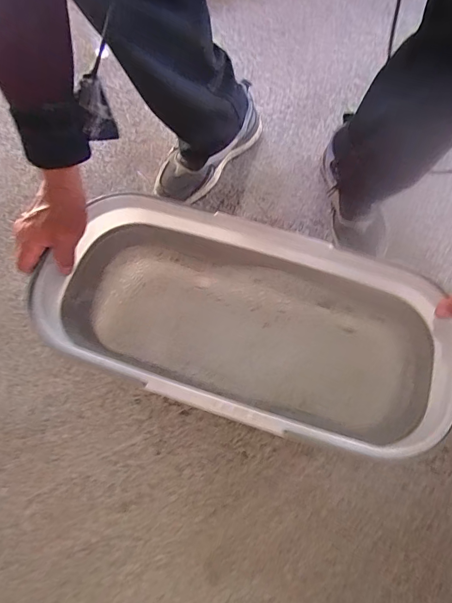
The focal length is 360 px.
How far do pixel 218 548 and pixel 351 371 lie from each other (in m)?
0.319

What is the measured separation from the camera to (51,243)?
0.477 m

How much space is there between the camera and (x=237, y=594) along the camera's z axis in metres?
0.483

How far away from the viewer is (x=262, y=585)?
1.593 ft

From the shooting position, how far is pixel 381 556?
1.619 ft

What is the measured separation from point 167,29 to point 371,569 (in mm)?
802

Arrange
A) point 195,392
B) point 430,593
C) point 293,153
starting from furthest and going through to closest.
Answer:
point 293,153, point 430,593, point 195,392

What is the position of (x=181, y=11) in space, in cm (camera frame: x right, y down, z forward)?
(-5.9, -39.5, 52.5)

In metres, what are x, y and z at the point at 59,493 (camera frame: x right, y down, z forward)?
(-0.248, 0.287, 0.546)

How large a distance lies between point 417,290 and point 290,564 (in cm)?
42.4

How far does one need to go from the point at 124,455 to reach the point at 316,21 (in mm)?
1166

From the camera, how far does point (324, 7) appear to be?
1047mm

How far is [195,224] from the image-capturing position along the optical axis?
547 mm

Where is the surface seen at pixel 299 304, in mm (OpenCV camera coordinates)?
(113, 6, 553)

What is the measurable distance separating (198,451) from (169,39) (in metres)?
0.595

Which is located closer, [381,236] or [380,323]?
[380,323]

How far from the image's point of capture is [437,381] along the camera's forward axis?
452mm

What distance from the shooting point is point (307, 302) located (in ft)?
1.818

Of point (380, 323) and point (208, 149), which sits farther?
point (208, 149)

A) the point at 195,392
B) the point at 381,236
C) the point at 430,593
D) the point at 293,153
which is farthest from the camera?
the point at 293,153

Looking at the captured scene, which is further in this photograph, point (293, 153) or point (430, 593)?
point (293, 153)

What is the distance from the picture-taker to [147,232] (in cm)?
59.8

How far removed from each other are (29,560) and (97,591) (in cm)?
10.8
